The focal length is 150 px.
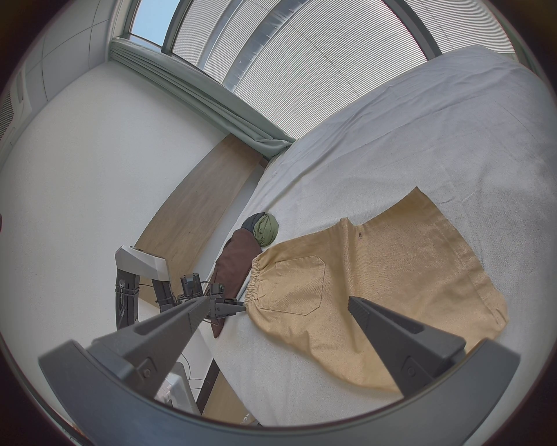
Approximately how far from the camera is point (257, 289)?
359 millimetres

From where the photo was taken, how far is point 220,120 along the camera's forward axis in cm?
108.9

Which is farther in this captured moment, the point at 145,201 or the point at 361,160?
the point at 145,201

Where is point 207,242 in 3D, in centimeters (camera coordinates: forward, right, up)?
(94.8, -47.1, -12.5)

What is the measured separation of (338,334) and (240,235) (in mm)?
524

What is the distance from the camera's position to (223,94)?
935 millimetres

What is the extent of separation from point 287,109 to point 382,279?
4.203 ft

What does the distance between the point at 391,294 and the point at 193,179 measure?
1202 millimetres

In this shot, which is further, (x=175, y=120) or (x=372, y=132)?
(x=175, y=120)

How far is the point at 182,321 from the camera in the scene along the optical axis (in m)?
0.06

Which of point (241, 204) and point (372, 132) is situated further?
point (241, 204)

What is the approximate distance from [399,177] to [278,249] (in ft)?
1.05

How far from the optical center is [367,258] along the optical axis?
0.23m

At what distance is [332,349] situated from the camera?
0.17 m

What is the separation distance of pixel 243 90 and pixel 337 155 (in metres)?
1.05

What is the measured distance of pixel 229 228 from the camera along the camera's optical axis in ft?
3.56

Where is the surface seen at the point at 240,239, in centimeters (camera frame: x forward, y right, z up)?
(61.8, -15.8, -7.0)

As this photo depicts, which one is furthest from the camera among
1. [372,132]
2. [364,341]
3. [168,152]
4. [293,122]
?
[293,122]

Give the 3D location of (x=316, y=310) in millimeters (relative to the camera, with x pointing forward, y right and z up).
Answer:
(241, 69, -155)

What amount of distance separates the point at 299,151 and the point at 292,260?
785 millimetres

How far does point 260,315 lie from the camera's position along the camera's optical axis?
0.29 meters

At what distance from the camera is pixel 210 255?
3.142 ft

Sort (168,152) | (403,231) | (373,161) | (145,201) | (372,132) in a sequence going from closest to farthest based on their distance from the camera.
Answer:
(403,231), (373,161), (372,132), (145,201), (168,152)
